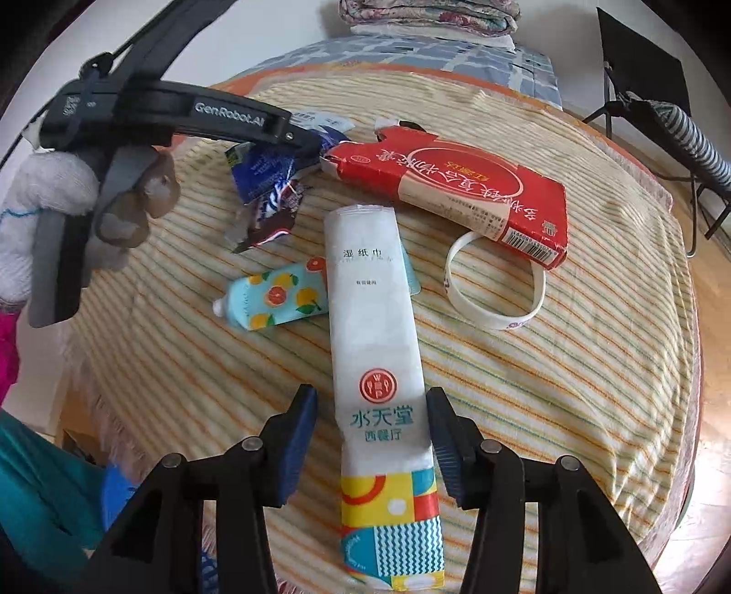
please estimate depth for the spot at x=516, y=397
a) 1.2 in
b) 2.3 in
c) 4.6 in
c
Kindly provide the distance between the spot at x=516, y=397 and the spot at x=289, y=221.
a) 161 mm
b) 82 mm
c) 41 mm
a
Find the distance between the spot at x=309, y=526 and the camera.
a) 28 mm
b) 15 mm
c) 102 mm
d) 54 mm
c
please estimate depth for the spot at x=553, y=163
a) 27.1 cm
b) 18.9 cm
b
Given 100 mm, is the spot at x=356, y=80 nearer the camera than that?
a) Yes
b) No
b
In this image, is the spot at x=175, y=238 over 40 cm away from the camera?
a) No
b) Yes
a
